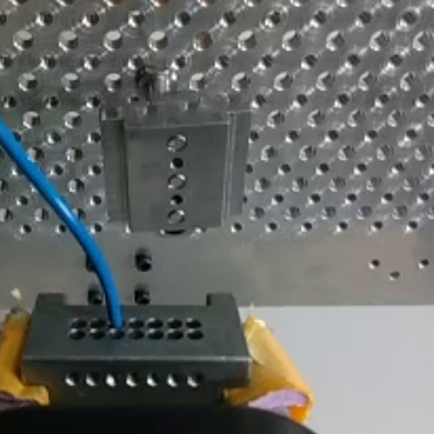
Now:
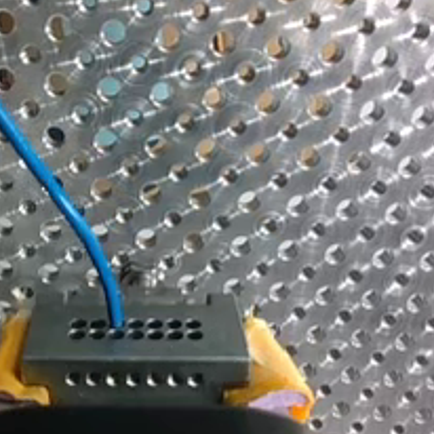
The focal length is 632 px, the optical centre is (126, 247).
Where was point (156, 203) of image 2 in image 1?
[166, 3]
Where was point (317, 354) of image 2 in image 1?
[316, 137]
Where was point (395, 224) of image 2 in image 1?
[390, 7]
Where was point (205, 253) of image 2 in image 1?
[213, 50]
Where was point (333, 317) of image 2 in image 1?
[332, 100]
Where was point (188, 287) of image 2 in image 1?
[199, 85]
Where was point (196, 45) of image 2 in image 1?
out of view
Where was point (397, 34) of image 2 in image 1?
out of view
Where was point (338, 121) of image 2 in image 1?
out of view
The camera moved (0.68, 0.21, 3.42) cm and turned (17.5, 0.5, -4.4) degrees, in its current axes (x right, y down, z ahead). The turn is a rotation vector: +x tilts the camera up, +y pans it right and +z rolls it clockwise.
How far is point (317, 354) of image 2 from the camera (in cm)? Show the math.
Match in image 1: (316, 137)
Lens distortion: small
With the camera's turn undone = (316, 137) rotated by (-17.5, -0.5, 4.4) degrees = (310, 346)
Parallax in y = 346 - 354 = -8 px, too small to triangulate
Estimated depth: about 29.1 cm
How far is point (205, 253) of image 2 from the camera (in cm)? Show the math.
Match in image 1: (213, 50)
Lens distortion: small
With the camera's turn undone = (213, 50) rotated by (-17.5, -0.5, 4.4) degrees = (211, 256)
Parallax in x = 211 - 205 = 6 px, too small to triangulate
Estimated depth: about 27.0 cm
